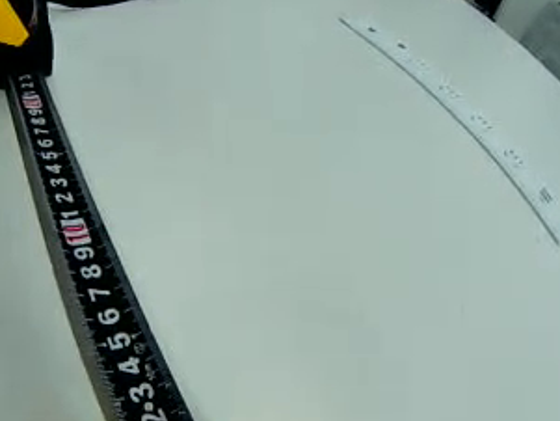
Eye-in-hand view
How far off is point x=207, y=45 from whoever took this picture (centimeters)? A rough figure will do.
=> 27 centimeters
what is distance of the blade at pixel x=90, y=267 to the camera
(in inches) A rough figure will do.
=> 5 inches
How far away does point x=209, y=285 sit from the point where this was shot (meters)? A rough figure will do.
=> 0.15 meters
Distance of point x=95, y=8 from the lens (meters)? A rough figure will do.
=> 0.28 meters
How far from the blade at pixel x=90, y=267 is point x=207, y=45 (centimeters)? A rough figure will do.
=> 20 centimeters
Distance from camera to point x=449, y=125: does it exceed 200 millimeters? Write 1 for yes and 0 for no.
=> 1
